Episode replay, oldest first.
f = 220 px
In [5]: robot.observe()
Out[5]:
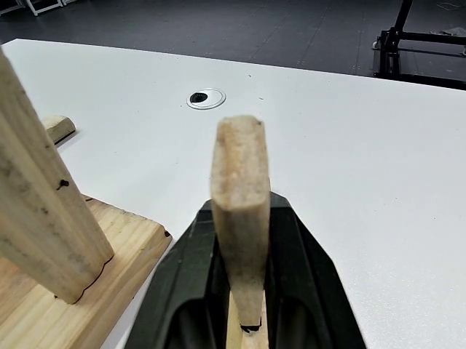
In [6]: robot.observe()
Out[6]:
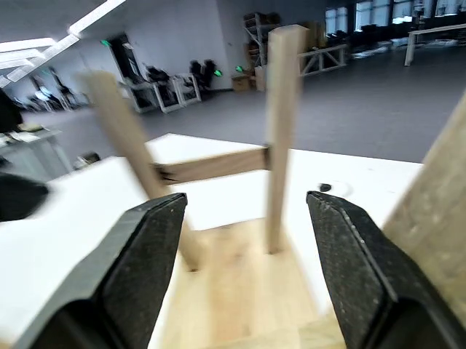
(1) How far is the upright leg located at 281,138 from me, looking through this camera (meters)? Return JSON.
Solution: {"estimate_m": 0.177}
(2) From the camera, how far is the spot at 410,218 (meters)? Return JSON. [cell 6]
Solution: {"estimate_m": 0.069}
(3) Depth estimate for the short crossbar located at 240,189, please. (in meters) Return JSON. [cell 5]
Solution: {"estimate_m": 0.055}
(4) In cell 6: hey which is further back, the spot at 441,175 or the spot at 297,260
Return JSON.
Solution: {"estimate": "spot at 297,260"}
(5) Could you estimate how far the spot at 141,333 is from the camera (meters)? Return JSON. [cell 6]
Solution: {"estimate_m": 0.064}
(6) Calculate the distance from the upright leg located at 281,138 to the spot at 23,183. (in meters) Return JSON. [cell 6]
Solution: {"estimate_m": 0.168}
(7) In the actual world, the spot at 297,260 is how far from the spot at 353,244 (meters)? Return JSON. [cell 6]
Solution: {"estimate_m": 0.210}
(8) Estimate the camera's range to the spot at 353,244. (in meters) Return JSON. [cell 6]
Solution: {"estimate_m": 0.063}
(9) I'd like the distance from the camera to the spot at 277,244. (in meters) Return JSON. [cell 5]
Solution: {"estimate_m": 0.062}
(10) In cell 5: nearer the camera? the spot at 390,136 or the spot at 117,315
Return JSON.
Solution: {"estimate": "spot at 117,315"}
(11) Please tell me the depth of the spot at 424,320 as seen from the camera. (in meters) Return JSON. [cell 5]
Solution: {"estimate_m": 0.137}
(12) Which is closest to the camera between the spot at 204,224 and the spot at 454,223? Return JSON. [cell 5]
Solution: {"estimate": "spot at 204,224"}
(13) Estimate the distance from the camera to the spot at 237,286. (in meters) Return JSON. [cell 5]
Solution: {"estimate_m": 0.072}
